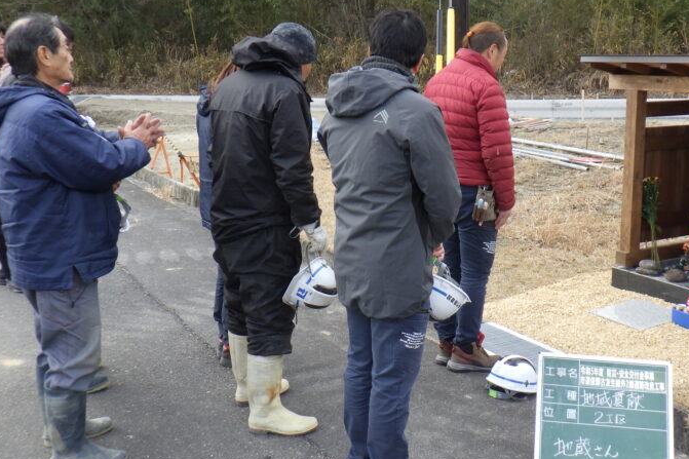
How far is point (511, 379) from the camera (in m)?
3.75
